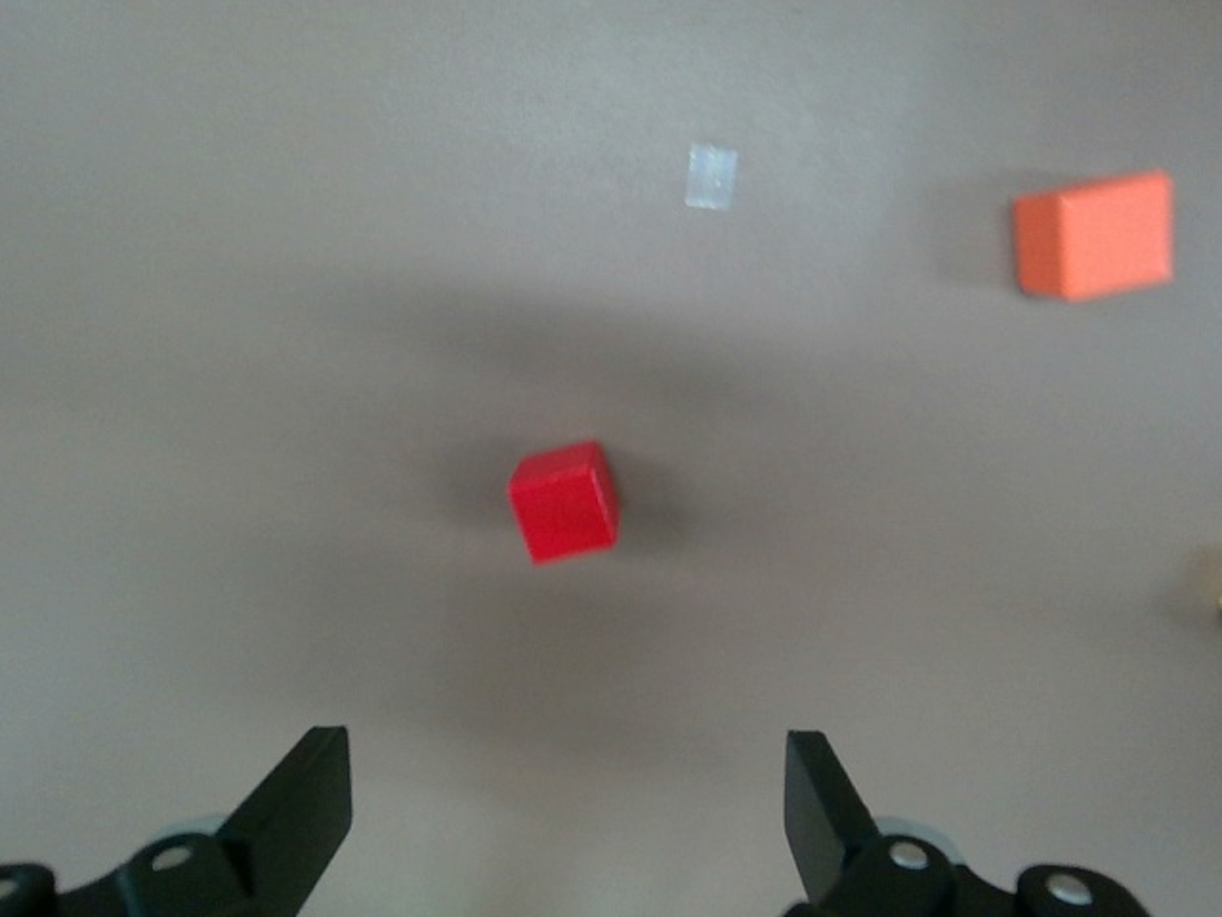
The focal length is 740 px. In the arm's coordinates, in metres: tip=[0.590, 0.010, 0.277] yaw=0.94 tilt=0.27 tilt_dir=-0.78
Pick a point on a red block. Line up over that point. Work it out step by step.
Red block: pixel (562, 495)
Going straight down, the gripper lands at: (617, 403)
Offset right in the picture ≈ -0.029 m
Offset up in the picture ≈ -0.038 m
Picture right, in the arm's axes = (cos(yaw), sin(yaw)) = (cos(0.94), sin(0.94)) = (0.590, 0.808)
Picture up, in the arm's axes = (-sin(yaw), cos(yaw)) = (-0.808, 0.590)
Move = offset right × picture right + offset up × picture up = -0.029 × (0.590, 0.808) + (-0.038) × (-0.808, 0.590) = (0.014, -0.046) m
Target = tip + move = (0.590, 0.010) + (0.014, -0.046) = (0.604, -0.036) m
Length of the move = √(0.014² + (-0.046)²) = 0.048 m
Lined up to begin with (within 0.02 m)? 0.048 ≥ 0.02, so no
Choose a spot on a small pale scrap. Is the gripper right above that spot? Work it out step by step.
Small pale scrap: pixel (711, 163)
Going straight down, the gripper lands at: (617, 403)
Offset right in the picture ≈ 0.051 m
Offset up in the picture ≈ 0.130 m
Picture right, in the arm's axes = (cos(yaw), sin(yaw)) = (cos(0.94), sin(0.94)) = (0.590, 0.808)
Picture up, in the arm's axes = (-sin(yaw), cos(yaw)) = (-0.808, 0.590)
Move = offset right × picture right + offset up × picture up = 0.051 × (0.590, 0.808) + 0.130 × (-0.808, 0.590) = (-0.075, 0.118) m
Target = tip + move = (0.590, 0.010) + (-0.075, 0.118) = (0.515, 0.128) m
Length of the move = √((-0.075)² + 0.118²) = 0.140 m
Lined up (within 0.02 m)? 0.140 ≥ 0.02, so no
